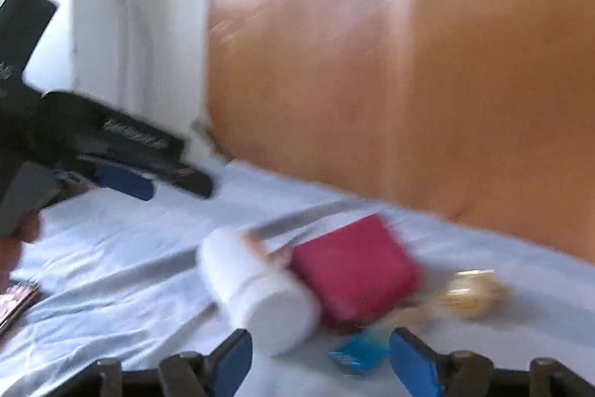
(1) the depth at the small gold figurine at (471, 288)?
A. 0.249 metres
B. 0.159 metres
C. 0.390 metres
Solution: A. 0.249 metres
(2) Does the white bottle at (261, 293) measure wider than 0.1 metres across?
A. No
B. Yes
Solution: A. No
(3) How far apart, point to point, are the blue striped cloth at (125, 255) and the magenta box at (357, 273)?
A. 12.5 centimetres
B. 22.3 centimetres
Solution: B. 22.3 centimetres
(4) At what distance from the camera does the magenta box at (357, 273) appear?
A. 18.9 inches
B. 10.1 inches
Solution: B. 10.1 inches
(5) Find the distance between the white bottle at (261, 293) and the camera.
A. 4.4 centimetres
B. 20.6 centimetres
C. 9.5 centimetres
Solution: B. 20.6 centimetres
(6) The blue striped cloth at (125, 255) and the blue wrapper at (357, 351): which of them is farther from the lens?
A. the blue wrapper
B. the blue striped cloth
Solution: B. the blue striped cloth
